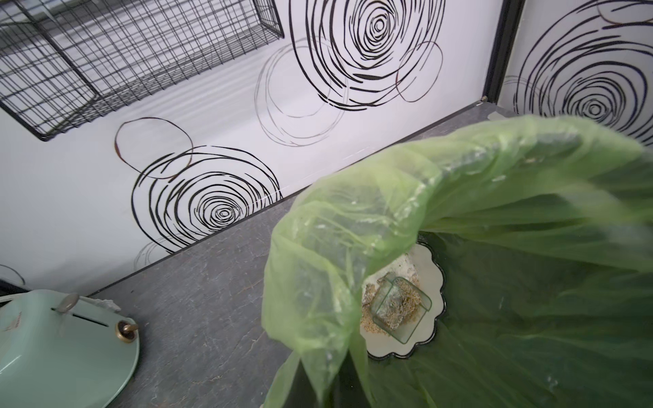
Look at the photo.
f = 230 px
**Would you say point column 172, row 150 sits under 100 cm away from the camera? True or false?**
true

**How far is it from point column 511, row 375 over to point column 157, row 263? (in cm) No need to be exact.**
66

**How far apart, point to point, are point column 67, row 270 and point column 445, row 44? (in cm) No need to be exact.**
96

**please estimate depth for point column 511, row 375
(in cm) No need to be exact.**
20

**Taking 100 cm as the threshold, is point column 90, row 288 beyond it from the camera? True or false?**
false

**Checking: how far is point column 445, row 44 from my camera right now? (in cm) No need to be exact.**
51

**depth from camera for point column 157, row 263
(in cm) No need to be exact.**
54

**What distance separates point column 579, row 58 from the camera? (in cm) No need to be exact.**
44

